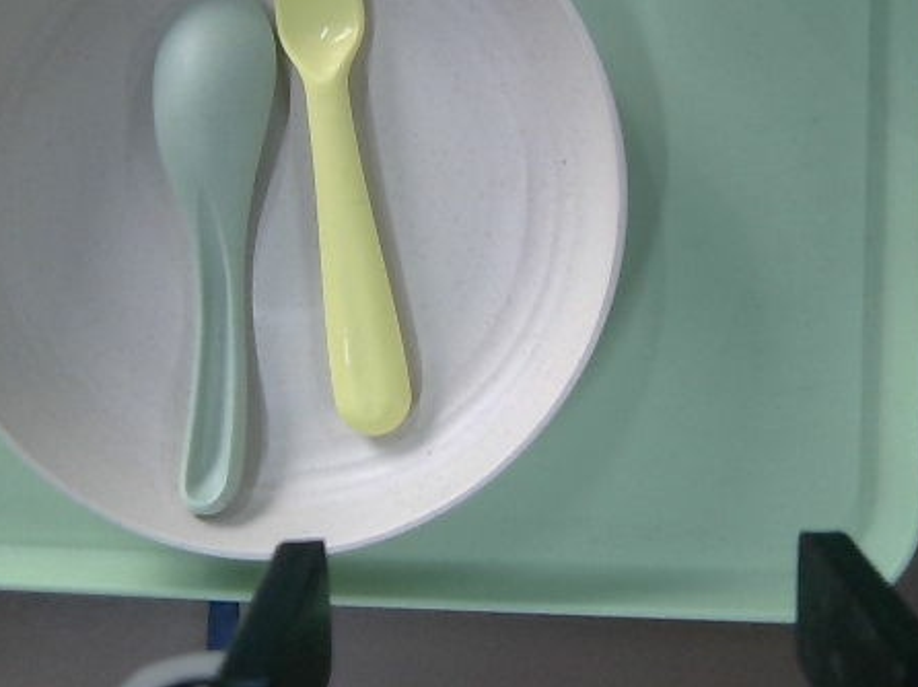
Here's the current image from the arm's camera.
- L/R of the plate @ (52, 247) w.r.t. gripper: Left
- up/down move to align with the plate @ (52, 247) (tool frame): Up 4.0 centimeters
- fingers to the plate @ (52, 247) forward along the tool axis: 12.2 centimeters
